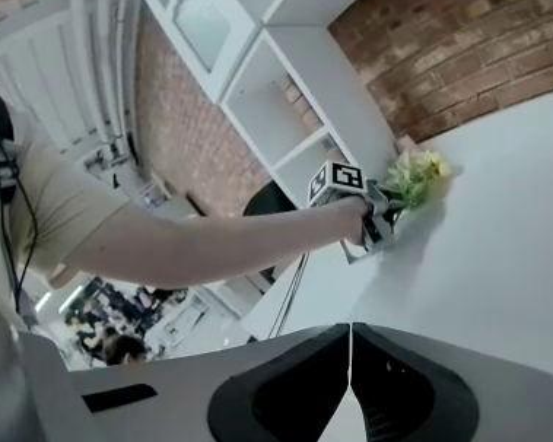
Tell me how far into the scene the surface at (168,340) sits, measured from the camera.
Around 3.509 m
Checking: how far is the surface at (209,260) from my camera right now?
Around 0.244 m
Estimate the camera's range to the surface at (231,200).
Around 1.782 m
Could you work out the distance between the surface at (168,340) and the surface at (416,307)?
Around 4.277 m
